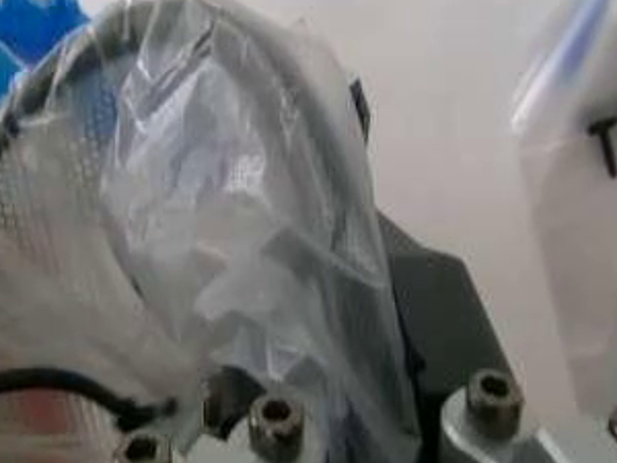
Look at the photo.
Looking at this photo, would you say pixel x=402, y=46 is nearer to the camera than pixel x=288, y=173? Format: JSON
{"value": false}
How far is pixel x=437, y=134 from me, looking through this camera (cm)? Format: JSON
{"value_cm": 54.8}
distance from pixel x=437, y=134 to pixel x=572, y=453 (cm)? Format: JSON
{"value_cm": 48.0}
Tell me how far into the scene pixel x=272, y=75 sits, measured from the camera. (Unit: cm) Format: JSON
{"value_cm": 12.8}
